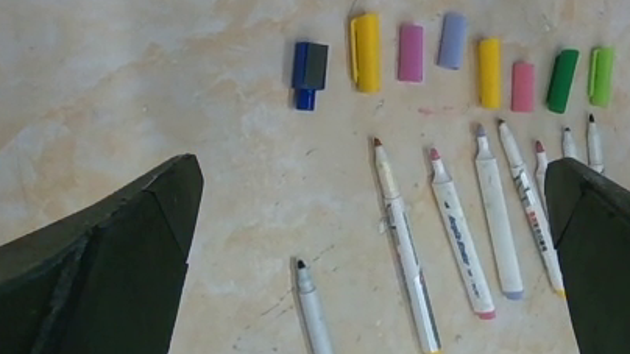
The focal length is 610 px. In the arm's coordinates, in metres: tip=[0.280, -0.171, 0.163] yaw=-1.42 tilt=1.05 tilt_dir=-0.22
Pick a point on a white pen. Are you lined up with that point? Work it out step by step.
White pen: at (317, 328)
Going straight down, the gripper lands at: (203, 157)
Gap right in the image ≈ 0.059 m
Gap up in the image ≈ -0.086 m
Image right, in the arm's axes = (cos(yaw), sin(yaw)) = (cos(-1.42), sin(-1.42)) = (0.150, -0.989)
Image up, in the arm's axes = (-sin(yaw), cos(yaw)) = (0.989, 0.150)
Move = gap right × image right + gap up × image up = 0.059 × (0.150, -0.989) + (-0.086) × (0.989, 0.150) = (-0.076, -0.071) m
Target = tip + move = (0.280, -0.171) + (-0.076, -0.071) = (0.204, -0.242) m
Distance to move = √((-0.076)² + (-0.071)²) = 0.104 m
Lined up (within 0.02 m)? 0.104 ≥ 0.02, so no
